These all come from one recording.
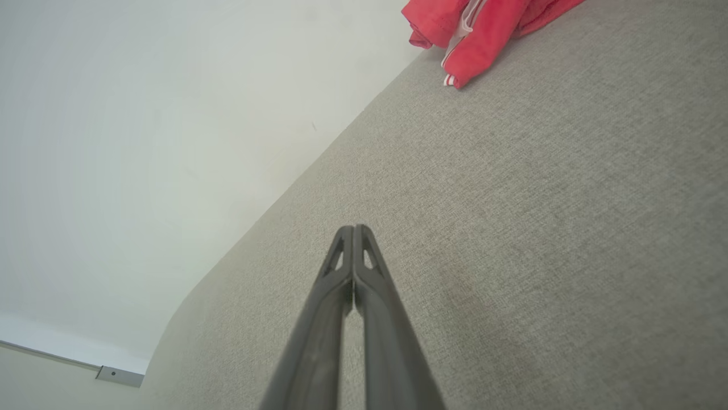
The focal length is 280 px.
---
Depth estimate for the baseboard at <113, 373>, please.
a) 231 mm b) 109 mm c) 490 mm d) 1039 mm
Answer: d)
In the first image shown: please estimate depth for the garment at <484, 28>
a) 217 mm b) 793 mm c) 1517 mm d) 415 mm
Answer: a)
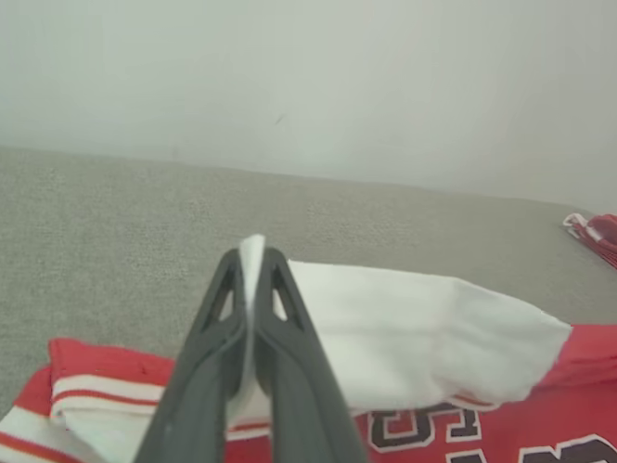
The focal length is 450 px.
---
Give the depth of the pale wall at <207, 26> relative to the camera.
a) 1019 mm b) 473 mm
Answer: b)
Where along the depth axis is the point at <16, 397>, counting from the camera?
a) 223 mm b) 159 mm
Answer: b)
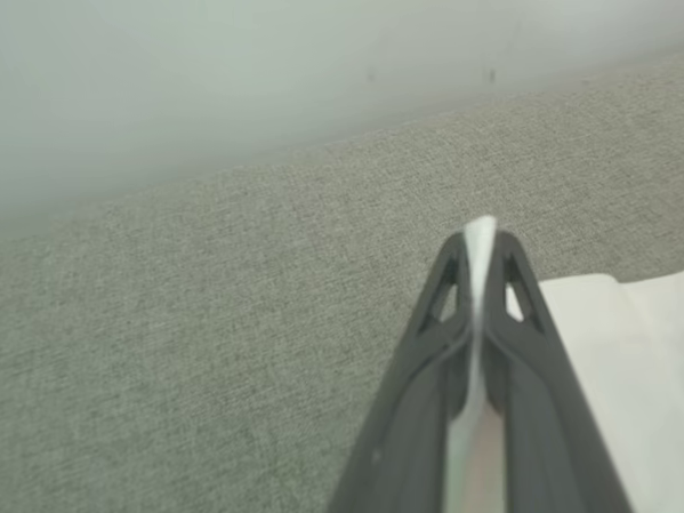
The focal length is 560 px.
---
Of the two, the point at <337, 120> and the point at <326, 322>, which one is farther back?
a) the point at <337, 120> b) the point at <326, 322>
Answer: a)
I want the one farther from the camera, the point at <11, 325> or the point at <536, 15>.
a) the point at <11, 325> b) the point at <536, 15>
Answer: b)
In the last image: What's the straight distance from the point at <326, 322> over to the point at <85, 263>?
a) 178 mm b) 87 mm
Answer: b)
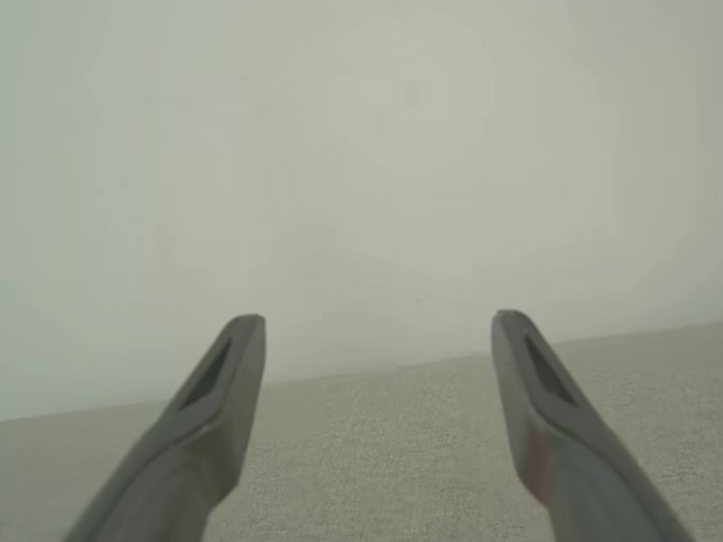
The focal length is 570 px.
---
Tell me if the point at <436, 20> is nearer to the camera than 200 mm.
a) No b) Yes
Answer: a)
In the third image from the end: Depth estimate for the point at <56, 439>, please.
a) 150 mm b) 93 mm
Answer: a)
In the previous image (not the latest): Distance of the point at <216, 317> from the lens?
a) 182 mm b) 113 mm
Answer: a)
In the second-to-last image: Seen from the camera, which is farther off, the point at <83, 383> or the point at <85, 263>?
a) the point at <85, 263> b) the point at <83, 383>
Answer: a)
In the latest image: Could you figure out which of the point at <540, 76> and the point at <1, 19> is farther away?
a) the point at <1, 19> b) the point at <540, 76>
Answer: a)
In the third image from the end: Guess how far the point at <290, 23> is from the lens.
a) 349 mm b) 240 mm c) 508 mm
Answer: c)
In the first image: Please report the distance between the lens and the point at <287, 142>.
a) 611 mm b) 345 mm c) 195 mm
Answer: a)
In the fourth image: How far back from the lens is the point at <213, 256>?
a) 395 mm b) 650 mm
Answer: b)
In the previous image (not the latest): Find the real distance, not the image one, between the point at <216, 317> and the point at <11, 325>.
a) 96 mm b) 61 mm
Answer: b)
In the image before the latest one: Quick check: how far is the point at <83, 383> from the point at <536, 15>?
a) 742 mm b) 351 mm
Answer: b)
